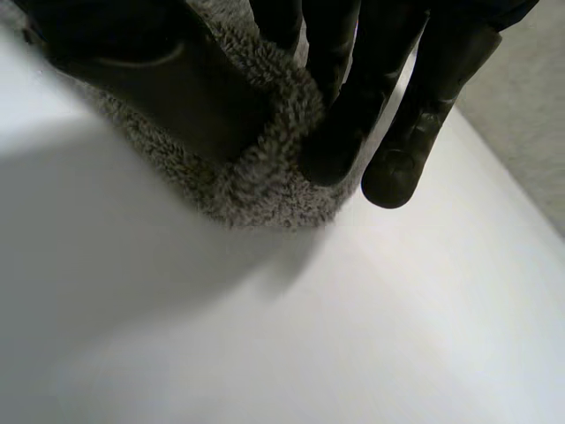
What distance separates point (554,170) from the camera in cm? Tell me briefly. About 56.7 cm from the camera.
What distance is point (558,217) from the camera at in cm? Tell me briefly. The depth is 58.6 cm.
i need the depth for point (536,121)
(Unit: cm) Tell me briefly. It's 55.9 cm away.
